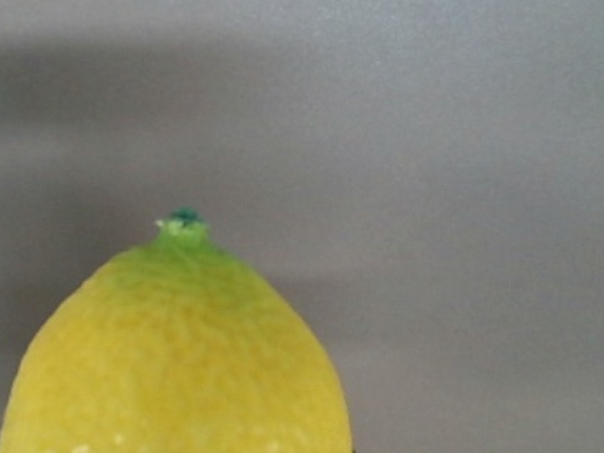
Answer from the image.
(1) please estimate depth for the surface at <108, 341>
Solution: Roughly 0.100 metres from the viewpoint.
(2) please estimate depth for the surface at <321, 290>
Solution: Roughly 0.253 metres from the viewpoint.
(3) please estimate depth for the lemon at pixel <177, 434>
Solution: Roughly 0.092 metres from the viewpoint.
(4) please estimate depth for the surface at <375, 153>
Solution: Roughly 0.239 metres from the viewpoint.
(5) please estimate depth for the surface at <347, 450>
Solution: Roughly 0.113 metres from the viewpoint.
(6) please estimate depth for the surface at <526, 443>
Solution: Roughly 0.281 metres from the viewpoint.
